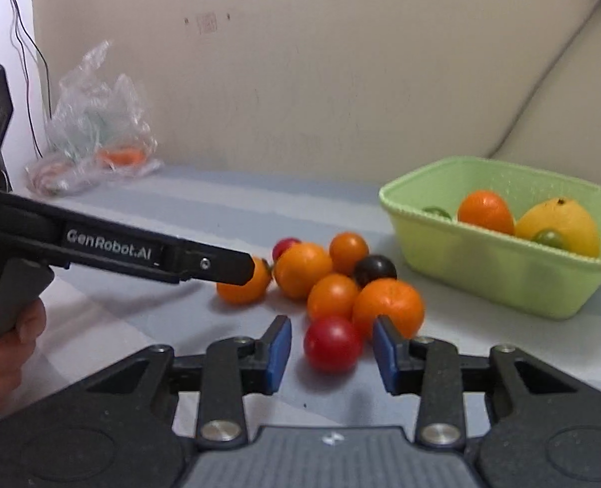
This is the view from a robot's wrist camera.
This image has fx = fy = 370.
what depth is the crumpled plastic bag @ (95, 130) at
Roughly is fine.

0.53 m from the camera.

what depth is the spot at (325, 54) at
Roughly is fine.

0.38 m from the camera.

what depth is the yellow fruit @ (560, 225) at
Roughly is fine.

0.18 m from the camera.

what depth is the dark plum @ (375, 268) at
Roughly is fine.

0.23 m from the camera.

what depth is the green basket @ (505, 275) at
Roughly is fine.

0.19 m from the camera.

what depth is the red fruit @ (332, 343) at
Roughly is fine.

0.17 m from the camera.

